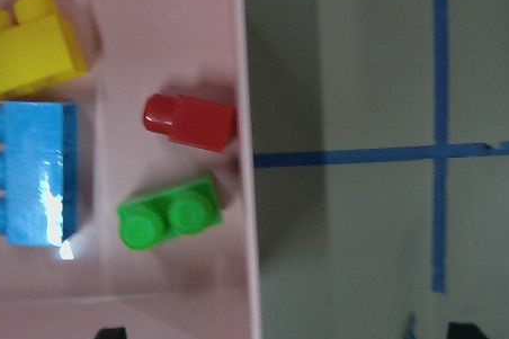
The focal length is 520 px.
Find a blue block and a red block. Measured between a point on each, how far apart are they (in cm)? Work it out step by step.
Blue block: at (36, 164), depth ≈ 34.0 cm
Red block: at (192, 121), depth ≈ 33.5 cm
Gap across the image ≈ 10.5 cm
Depth gap = 34.0 - 33.5 = 0.5 cm
Straight-line distance = sqrt(gap across the image^2 + depth gap^2) = sqrt(10.5^2 + 0.5^2) = 10.5 cm
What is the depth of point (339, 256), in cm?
38.0
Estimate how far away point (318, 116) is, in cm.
36.9
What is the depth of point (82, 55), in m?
0.365
